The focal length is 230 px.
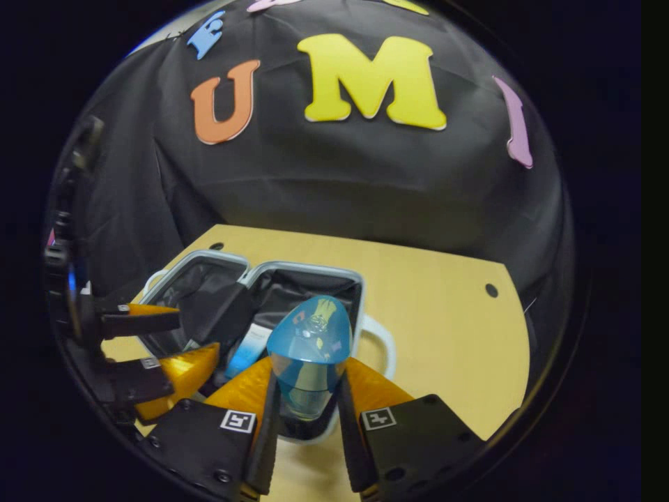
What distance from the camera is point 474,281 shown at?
531 millimetres

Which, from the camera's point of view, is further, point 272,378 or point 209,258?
point 209,258

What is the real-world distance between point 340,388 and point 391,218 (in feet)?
2.071

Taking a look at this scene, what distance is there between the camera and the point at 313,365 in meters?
0.079

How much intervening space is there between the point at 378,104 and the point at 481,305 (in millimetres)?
614

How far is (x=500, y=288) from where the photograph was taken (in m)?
0.500

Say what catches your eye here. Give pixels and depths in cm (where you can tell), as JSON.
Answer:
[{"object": "light wooden table", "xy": [439, 328], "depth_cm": 41.5}, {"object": "blue cap", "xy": [308, 348], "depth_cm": 8.2}, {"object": "tube", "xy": [248, 348]}, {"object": "suitcase", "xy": [357, 293], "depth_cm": 41.2}]

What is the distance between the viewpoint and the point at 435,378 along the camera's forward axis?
12.35 inches

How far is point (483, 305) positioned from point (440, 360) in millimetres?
214

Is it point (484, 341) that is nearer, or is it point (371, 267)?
point (484, 341)

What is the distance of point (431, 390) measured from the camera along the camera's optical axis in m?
0.295

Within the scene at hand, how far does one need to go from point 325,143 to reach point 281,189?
0.209m

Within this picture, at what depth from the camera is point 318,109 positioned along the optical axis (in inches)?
20.07

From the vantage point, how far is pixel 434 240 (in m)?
0.684

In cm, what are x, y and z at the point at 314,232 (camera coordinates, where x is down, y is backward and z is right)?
(-7.1, -75.5, -6.4)

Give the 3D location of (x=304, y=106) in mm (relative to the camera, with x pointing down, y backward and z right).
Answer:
(-452, -507, -61)

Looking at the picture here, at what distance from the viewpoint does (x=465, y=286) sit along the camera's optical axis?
51.7 cm

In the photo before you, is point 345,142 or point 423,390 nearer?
point 423,390
